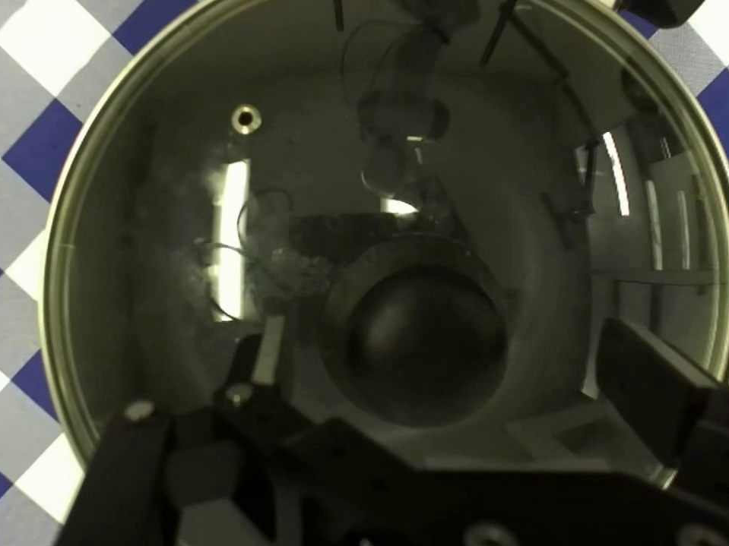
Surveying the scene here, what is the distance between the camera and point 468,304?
0.151m

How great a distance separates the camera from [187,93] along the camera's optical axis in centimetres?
20.0

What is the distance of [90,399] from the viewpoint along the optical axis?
206 millimetres

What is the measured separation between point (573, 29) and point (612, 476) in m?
0.156

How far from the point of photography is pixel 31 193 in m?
0.293

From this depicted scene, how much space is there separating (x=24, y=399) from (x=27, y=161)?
0.439 feet

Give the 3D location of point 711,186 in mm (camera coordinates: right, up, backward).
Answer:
(119, 30, -198)

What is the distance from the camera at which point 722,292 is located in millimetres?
205

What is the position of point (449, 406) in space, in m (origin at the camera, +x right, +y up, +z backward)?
(0.023, -0.037, -0.155)

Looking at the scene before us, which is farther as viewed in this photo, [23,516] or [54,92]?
[23,516]

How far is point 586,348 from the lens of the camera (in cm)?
23.9

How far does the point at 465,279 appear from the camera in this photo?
154 millimetres

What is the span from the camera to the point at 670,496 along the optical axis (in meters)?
0.083

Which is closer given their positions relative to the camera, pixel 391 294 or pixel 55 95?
pixel 391 294

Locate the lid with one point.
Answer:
(155, 190)

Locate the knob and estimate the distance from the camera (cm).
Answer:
(426, 345), 15.2 cm

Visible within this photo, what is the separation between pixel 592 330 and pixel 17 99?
305 millimetres

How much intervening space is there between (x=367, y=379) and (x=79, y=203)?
0.403ft

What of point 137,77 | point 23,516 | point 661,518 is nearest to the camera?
point 661,518
